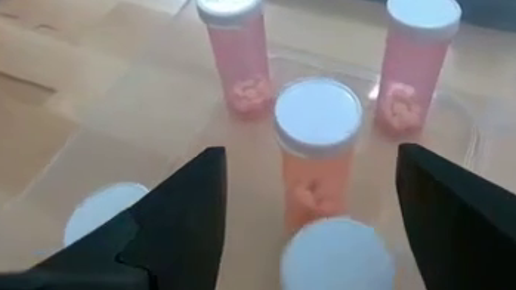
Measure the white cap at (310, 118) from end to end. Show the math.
Real span ≈ 2.7 cm
Opposite edges: (274, 118), (361, 118)
Span in the image = 361 − 274 = 87 px
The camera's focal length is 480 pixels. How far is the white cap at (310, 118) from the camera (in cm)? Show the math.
Distance from the camera = focal length × real span ÷ span in the image = 480 × 2.7 ÷ 87 = 14.9 cm
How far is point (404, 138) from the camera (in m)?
0.217
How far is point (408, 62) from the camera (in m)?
0.189
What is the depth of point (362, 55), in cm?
25.5
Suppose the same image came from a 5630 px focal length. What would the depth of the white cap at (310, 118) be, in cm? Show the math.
Distance from the camera = focal length × real span ÷ span in the image = 5630 × 2.7 ÷ 87 = 174.7 cm
